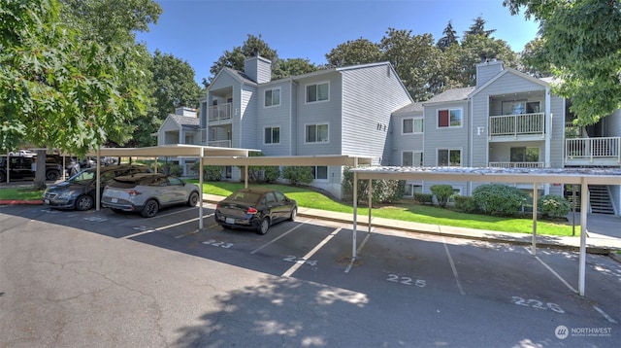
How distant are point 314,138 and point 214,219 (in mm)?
12103

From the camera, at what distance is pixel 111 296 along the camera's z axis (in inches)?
203

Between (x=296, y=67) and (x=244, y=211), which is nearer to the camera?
(x=244, y=211)

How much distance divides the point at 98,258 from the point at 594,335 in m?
9.54

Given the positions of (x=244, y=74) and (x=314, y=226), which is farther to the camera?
(x=244, y=74)

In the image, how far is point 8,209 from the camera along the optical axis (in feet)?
41.2

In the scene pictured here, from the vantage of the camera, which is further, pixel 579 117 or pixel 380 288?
pixel 579 117

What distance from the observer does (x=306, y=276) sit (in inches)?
261

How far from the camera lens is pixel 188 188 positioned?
14000mm

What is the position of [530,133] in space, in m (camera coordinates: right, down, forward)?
(12.69, -2.32, 17.66)

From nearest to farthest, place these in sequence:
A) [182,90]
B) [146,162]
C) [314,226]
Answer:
[314,226], [146,162], [182,90]

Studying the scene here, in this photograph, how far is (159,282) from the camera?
5.86m

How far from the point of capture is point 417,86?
3972 cm

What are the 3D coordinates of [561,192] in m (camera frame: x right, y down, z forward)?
(14.07, 1.06, 17.16)

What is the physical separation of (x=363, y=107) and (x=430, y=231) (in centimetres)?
1284

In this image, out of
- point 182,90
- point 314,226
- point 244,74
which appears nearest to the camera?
point 314,226

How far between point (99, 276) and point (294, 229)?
6180mm

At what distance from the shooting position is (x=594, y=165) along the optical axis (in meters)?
16.9

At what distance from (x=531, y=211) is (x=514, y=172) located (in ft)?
39.4

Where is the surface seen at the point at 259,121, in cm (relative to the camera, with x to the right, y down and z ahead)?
(-398, -413, 2389)

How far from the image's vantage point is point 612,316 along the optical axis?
5.31 meters

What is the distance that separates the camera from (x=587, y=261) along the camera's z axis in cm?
858

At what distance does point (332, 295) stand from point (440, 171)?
4.05 m
